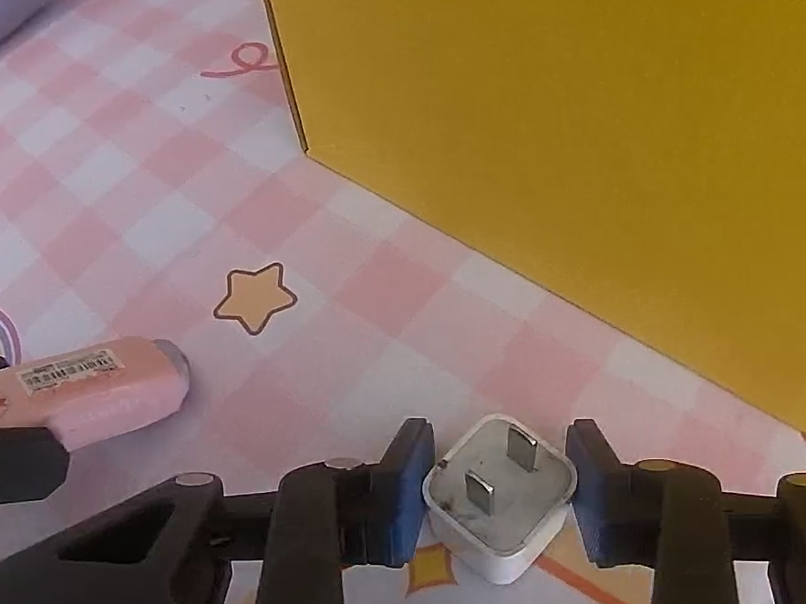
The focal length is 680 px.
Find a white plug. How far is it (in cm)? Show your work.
Location: (501, 502)
Edge pixels: (443, 457), (549, 545)
Size in pixels = sqrt((549 - 443)^2 + (545 - 457)^2) = 138 px
Actual size: about 2.7 cm
Distance = focal length * actual size / size in pixels = 680 * 2.7 / 138 = 13.3 cm
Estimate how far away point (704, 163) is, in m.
0.130
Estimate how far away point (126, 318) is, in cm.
19.5
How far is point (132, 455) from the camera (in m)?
0.167
